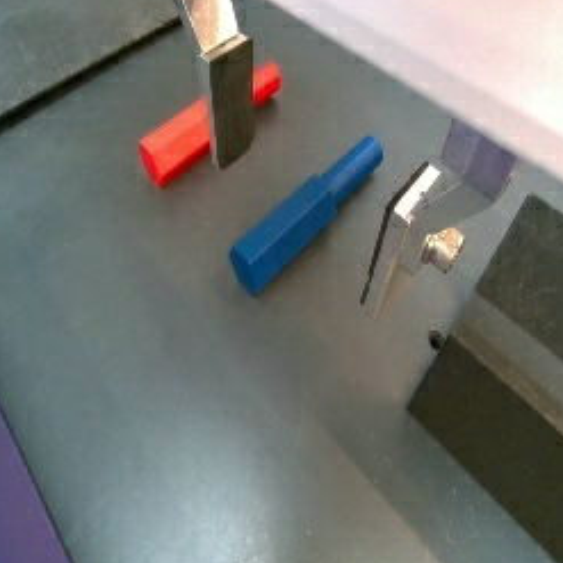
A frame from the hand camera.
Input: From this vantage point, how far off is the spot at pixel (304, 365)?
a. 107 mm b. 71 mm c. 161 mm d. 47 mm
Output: c
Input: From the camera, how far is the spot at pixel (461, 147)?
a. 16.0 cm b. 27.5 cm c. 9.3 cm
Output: c
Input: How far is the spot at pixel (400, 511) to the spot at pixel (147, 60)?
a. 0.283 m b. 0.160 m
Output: a
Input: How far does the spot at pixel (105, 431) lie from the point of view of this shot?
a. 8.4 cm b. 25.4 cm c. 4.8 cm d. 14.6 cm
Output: d
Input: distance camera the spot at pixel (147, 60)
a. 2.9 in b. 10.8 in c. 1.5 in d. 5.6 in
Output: b
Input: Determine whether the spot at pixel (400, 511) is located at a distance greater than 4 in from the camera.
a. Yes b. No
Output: a
